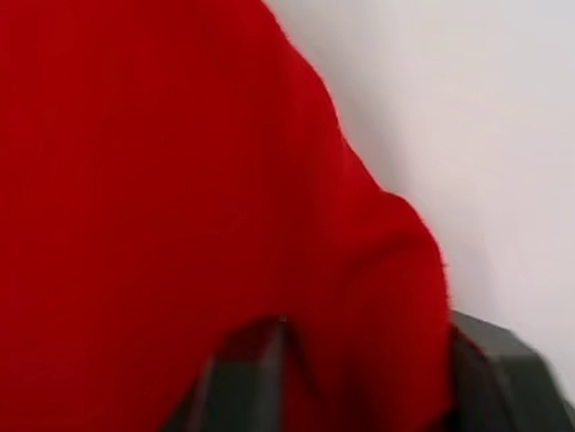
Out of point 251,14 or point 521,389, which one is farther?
point 251,14

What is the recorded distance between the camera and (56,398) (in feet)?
0.348

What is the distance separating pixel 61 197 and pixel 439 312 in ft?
0.229

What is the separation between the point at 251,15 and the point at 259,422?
71mm

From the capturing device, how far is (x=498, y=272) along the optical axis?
0.099 meters

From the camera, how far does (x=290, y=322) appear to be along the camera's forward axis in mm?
94

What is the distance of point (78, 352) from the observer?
0.107m

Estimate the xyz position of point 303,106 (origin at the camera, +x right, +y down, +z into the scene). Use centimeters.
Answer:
(0.3, -1.7, 10.3)

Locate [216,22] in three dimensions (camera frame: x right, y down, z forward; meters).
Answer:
(-0.012, -0.033, 0.115)

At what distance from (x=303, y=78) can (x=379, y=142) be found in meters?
0.017

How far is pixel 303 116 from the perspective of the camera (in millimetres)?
102

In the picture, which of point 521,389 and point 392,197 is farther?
point 392,197

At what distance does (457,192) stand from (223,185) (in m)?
0.038

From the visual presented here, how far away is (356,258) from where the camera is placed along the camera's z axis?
0.092 m

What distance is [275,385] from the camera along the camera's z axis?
0.246ft

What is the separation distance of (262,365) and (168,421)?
12mm

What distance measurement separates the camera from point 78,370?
0.106 metres

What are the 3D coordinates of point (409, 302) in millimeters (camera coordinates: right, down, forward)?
(16, 11, 84)

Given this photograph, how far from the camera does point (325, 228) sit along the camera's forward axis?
0.095m

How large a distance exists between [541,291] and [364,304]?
0.098ft
